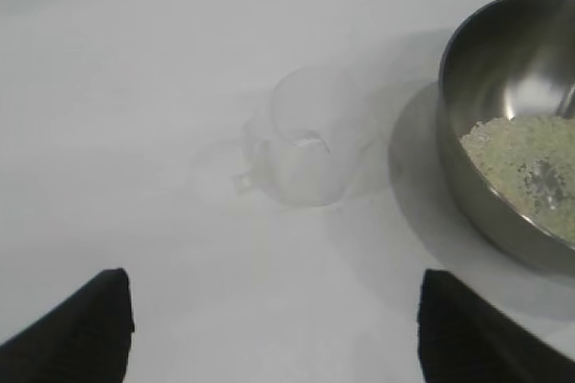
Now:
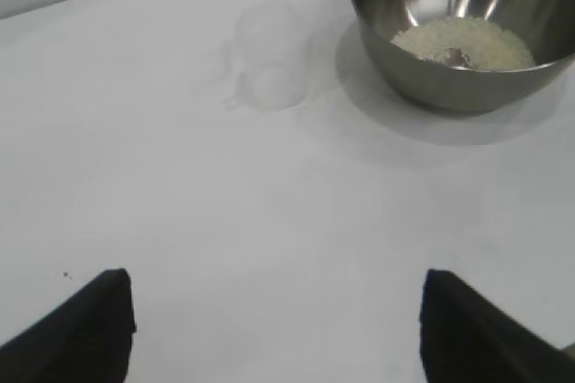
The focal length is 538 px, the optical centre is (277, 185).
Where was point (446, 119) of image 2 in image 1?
[522, 268]
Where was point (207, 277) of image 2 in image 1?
out of view
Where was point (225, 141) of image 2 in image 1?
[229, 242]
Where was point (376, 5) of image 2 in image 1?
[458, 90]
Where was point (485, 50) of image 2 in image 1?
out of view
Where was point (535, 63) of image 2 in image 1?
out of view
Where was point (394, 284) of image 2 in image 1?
out of view
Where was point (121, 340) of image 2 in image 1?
on the gripper
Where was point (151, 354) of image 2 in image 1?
out of view
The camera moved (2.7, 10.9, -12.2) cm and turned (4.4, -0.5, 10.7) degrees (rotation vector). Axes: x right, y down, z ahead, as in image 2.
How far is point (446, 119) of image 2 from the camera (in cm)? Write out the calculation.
Same point in image 1: (522, 268)
Lens distortion: small
Without the rotation = (522, 268) rotated by (-4.4, 0.5, -10.7) degrees = (546, 263)
Shift in y = 263 - 119 = 144 px
Pixels from centre = 263 - 185 = 78 px
Depth = (focal length * move down - pixels from centre * move ahead) / shift = (538 * 10.9 - 78 * (-12.2)) / 144 = (5864.2 - (-951.6)) / 144 = 6815.8 / 144 = 47.3 cm
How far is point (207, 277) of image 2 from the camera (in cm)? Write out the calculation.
Same point in image 1: out of view, so can't triangulate
Depth ~ 40.1 cm
